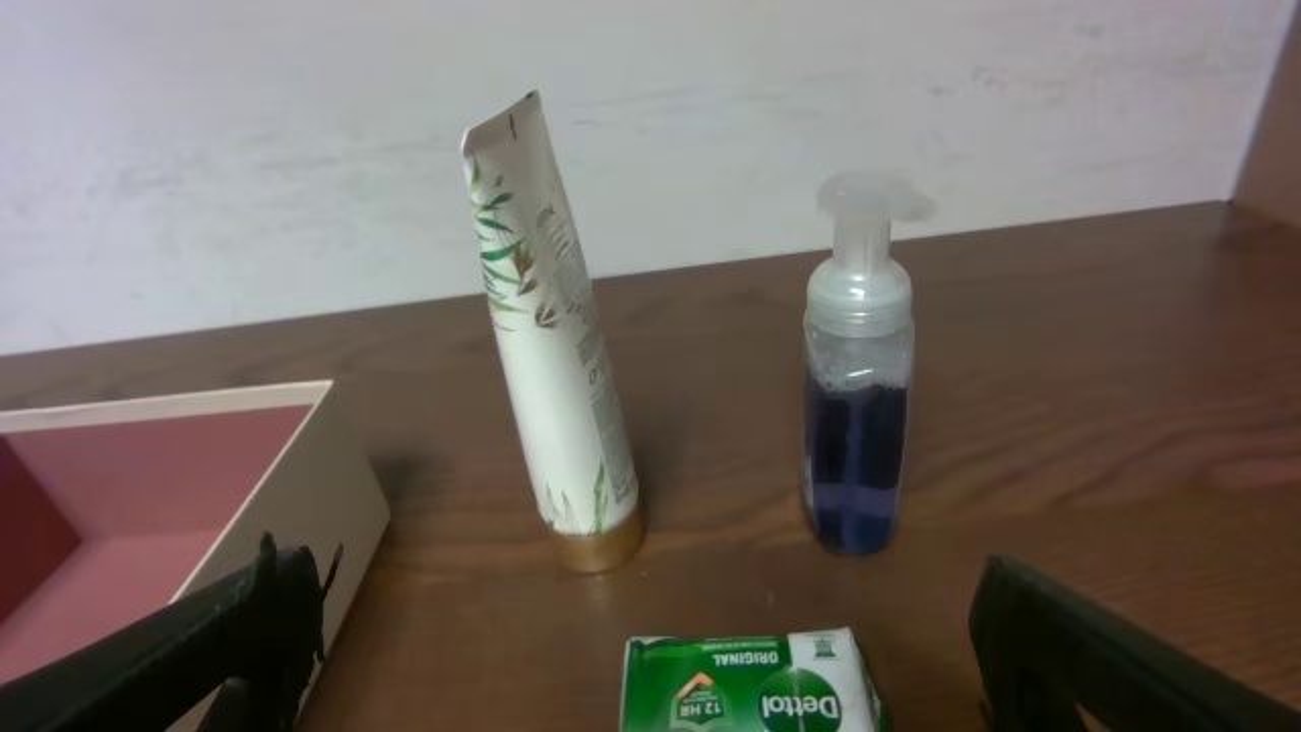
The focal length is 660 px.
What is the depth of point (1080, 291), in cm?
49.2
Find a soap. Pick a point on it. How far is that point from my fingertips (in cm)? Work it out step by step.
Where the fingertips would meet: at (643, 605), depth ≈ 9.5 cm
Soap: at (757, 684), depth ≈ 22.7 cm
Ahead = object depth - fingertip depth = 22.7 - 9.5 = 13.2 cm
Right of the fingertips ≈ 3.9 cm
Down from the fingertips ≈ 7.6 cm
Total distance = √(ahead² + right² + down²) = √(13.2² + 3.9² + 7.6²) = 15.7 cm
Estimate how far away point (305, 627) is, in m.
0.092
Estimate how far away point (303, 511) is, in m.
0.284
